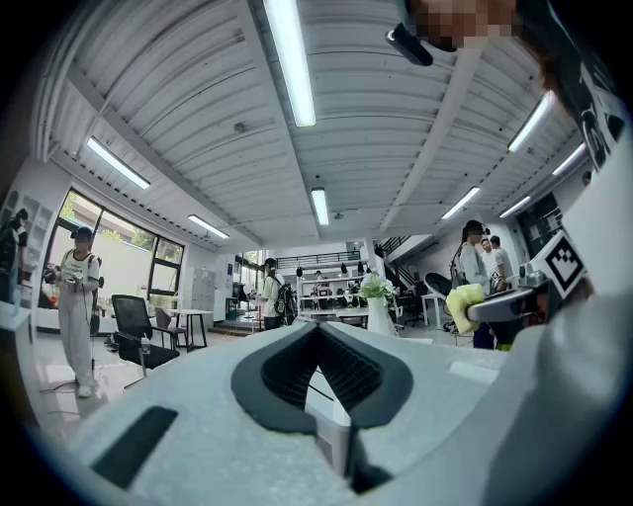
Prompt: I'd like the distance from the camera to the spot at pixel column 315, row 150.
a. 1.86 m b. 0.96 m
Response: a.

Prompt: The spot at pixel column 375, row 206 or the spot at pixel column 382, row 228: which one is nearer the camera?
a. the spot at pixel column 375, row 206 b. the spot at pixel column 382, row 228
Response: a.

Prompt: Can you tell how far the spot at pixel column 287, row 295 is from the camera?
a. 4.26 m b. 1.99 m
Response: b.

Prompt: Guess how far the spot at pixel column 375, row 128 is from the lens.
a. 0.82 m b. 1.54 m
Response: b.

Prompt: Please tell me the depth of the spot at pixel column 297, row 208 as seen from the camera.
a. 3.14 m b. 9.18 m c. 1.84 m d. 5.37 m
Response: a.

